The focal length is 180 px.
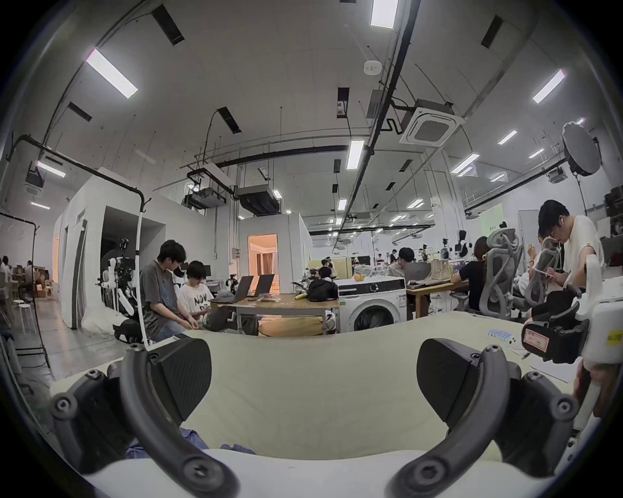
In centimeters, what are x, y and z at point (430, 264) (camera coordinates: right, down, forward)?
(117.1, 14.8, 158.0)

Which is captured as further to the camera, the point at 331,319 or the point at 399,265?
the point at 399,265

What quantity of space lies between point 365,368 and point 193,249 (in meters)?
5.514

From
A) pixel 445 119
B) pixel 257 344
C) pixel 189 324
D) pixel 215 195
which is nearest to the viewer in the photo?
pixel 257 344

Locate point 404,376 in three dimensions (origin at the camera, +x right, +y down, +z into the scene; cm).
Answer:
(31.6, 43.6, 48.5)

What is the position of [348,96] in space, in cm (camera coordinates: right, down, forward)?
(93.7, -389.3, 356.0)

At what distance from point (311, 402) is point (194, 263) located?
70.81 inches

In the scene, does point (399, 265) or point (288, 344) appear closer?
point (288, 344)

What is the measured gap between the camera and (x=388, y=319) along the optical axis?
141.1 centimetres

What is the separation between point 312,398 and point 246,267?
19.303 ft

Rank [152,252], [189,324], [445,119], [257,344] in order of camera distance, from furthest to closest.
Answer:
[152,252], [445,119], [189,324], [257,344]

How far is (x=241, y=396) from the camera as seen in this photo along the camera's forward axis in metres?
0.429

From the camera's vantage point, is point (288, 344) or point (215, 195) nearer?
point (288, 344)

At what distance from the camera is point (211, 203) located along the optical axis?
17.552 ft

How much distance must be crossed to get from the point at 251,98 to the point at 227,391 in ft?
17.151

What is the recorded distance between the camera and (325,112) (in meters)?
4.136

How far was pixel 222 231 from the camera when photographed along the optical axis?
218.33 inches

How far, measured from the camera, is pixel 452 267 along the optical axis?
1405 millimetres

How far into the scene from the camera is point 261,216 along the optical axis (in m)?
6.199

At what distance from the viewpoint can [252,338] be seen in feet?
3.307

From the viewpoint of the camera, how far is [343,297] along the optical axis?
4.639ft

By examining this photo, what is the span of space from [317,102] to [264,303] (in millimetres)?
4880

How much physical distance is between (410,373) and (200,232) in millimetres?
6044
